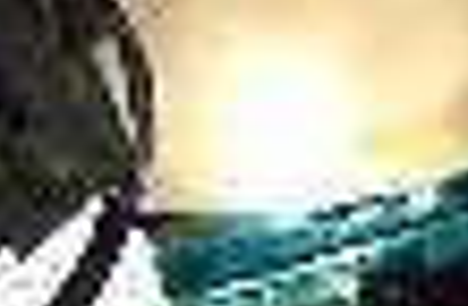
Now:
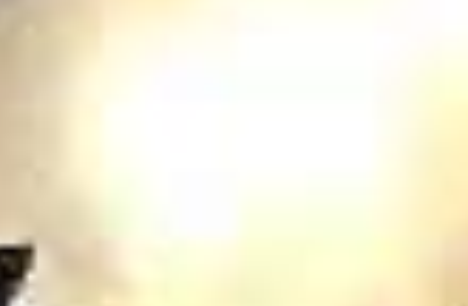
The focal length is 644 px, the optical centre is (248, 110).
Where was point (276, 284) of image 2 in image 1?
[267, 33]
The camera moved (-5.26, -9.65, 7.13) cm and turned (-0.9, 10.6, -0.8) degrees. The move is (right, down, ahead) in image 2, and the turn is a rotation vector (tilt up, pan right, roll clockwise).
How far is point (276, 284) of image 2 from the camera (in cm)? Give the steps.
Match in image 1: (267, 33)
Lens distortion: small
Without the rotation = (267, 33) rotated by (0.9, -10.6, 0.8) degrees = (148, 21)
Disparity in y = 21 - 284 = -263 px
Pixels from centre = 21 - 110 = -89 px
Depth = (focal length * move down - pixels from centre * move ahead) / disparity = (644 * (-9.65) - (-89) * 7.13) / (-263) = (-6214.6 - (-634.57)) / (-263) = -5580.03 / (-263) = 21.2 cm
